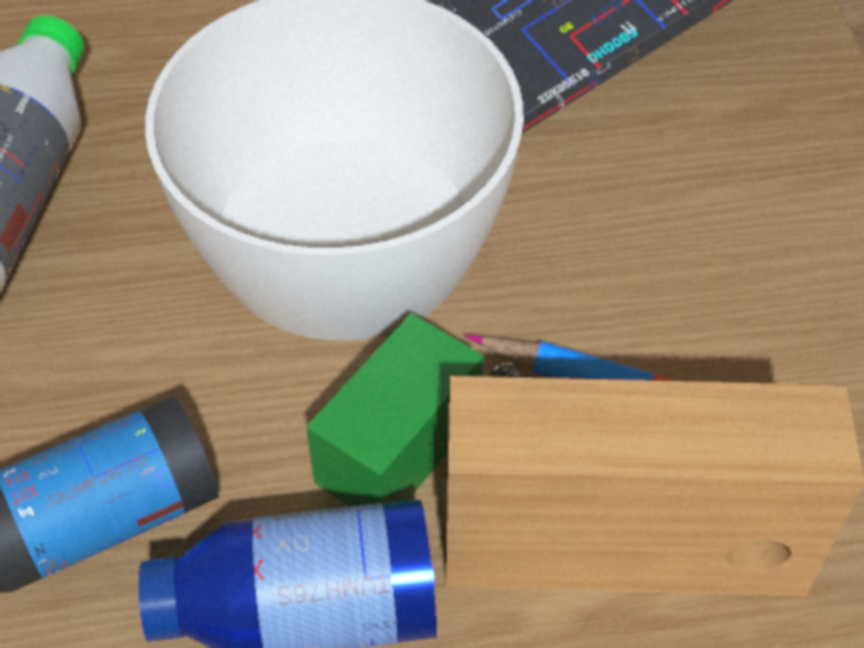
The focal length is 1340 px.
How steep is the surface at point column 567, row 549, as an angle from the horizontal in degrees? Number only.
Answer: 90
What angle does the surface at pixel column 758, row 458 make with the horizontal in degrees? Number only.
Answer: 0
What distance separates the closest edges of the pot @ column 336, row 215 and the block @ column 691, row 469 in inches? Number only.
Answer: 2.7
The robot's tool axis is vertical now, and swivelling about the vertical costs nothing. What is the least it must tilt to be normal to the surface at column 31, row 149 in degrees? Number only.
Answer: 58
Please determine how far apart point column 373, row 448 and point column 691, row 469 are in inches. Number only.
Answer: 5.0
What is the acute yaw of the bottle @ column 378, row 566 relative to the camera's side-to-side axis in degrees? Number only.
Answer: 7
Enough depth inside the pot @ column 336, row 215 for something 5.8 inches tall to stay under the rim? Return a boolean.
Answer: false
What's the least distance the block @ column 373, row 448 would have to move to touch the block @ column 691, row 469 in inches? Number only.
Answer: 0.5
